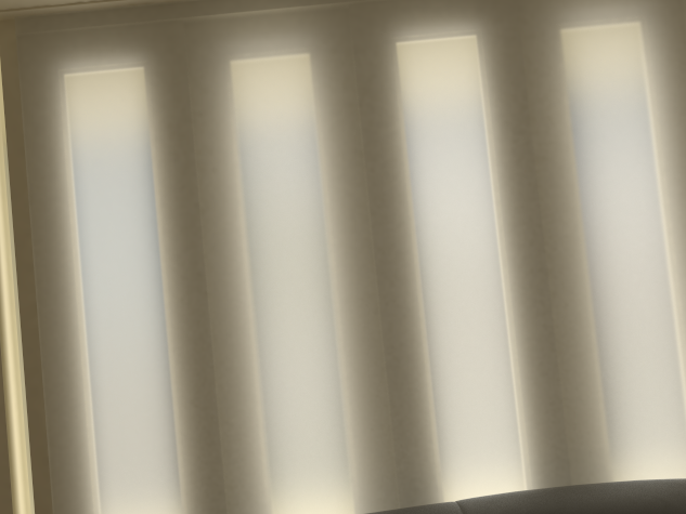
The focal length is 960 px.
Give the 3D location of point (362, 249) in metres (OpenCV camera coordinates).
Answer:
(0.06, -0.02, 3.13)

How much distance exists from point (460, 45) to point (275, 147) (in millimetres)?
691

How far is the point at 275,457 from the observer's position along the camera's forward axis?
3.03m

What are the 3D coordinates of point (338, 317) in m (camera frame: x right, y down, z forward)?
(-0.01, 0.20, 3.10)

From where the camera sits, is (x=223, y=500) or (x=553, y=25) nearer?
(x=223, y=500)

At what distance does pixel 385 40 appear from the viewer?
3.23 meters

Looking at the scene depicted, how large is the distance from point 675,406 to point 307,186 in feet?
4.49

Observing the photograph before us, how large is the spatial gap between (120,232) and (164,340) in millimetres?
381

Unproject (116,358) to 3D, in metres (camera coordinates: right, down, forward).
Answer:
(-0.73, 0.33, 3.03)

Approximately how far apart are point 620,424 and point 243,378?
1210mm

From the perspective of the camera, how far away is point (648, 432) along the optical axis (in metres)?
3.12

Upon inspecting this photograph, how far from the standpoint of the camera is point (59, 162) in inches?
122

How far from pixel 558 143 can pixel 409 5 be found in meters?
0.67

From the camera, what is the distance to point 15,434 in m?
3.09

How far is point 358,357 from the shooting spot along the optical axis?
10.1 feet

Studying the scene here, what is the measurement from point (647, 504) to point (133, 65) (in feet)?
6.82

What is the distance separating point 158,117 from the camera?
3140 millimetres

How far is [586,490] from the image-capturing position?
2829 mm

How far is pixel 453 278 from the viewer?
10.3 feet

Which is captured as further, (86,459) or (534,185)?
(534,185)
